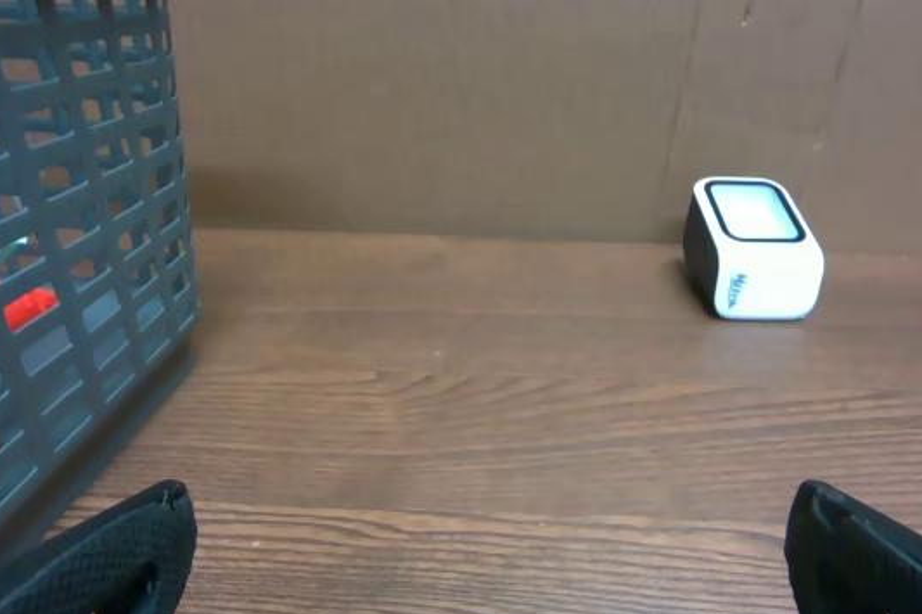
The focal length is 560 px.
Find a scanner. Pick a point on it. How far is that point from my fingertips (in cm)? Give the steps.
Where the fingertips would meet: pixel (476, 512), depth ≈ 9.5 cm
Scanner: pixel (756, 251), depth ≈ 45.8 cm
Ahead = object depth - fingertip depth = 45.8 - 9.5 = 36.3 cm
Right of the fingertips ≈ 22.6 cm
Down from the fingertips ≈ -8.4 cm
Distance = √(ahead² + right² + down²) = √(36.3² + 22.6² + (-8.4)²) = 43.6 cm
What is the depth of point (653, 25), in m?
0.521
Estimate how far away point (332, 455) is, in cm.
33.6
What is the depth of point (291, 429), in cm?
35.4
